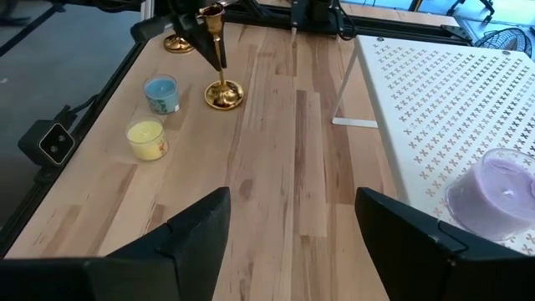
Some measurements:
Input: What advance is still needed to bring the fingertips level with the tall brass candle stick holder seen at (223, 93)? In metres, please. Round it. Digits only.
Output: 0.38
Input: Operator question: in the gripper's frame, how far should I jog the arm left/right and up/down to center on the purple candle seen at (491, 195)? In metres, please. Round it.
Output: 0.13 to the right, 0.03 down
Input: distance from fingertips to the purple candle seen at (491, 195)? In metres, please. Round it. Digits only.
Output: 0.14
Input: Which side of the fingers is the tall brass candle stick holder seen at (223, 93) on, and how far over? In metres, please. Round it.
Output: 0.10 to the left
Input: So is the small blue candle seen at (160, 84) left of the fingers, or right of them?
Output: left
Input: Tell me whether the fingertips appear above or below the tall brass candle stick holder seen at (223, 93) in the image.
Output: below
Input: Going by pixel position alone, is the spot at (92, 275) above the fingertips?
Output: no
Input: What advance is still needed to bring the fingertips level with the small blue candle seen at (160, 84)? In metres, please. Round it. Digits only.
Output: 0.35
